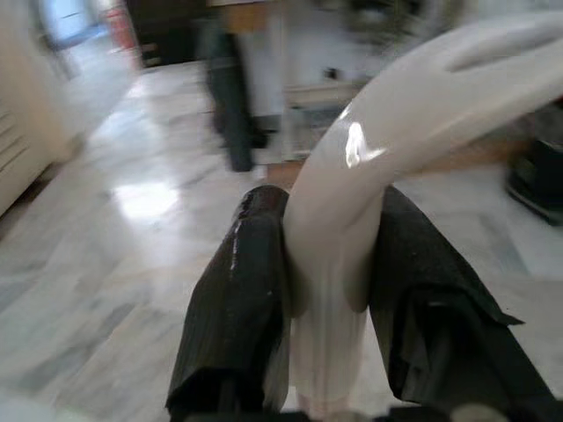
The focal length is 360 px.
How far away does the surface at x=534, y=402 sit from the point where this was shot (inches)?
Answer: 4 inches, roughly.
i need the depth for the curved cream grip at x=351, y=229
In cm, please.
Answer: Close to 7 centimetres.
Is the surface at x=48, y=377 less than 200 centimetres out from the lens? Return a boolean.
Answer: True
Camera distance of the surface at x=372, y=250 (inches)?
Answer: It's roughly 3 inches from the lens.
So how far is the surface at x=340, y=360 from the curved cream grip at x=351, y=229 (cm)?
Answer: 5 centimetres
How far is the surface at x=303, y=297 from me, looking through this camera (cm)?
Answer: That's 8 centimetres.
